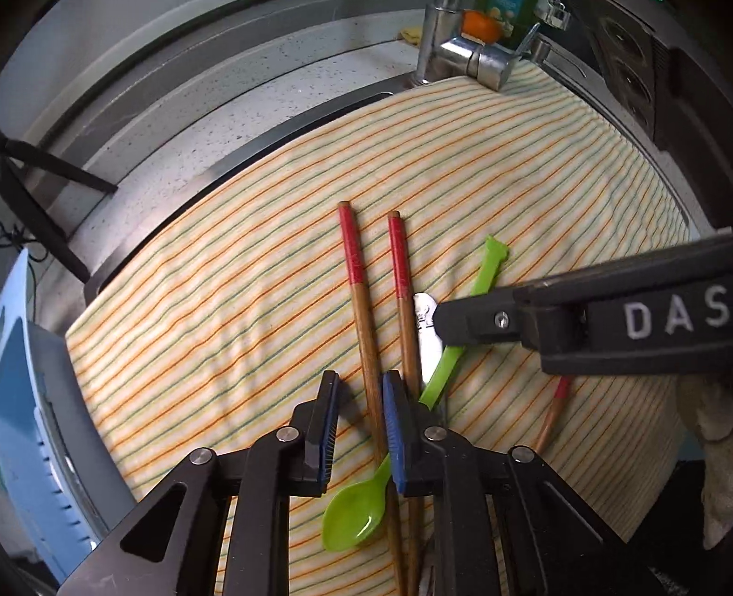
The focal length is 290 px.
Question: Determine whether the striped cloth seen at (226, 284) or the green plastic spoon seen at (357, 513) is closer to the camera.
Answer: The green plastic spoon

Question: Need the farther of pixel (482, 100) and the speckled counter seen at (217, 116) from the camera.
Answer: The speckled counter seen at (217, 116)

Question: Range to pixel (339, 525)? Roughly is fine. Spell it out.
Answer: Ten centimetres

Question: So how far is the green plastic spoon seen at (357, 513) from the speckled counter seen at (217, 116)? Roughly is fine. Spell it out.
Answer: Thirty-five centimetres

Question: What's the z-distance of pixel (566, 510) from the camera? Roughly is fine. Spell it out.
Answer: Four centimetres

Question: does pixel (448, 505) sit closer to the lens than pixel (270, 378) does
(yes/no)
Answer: Yes

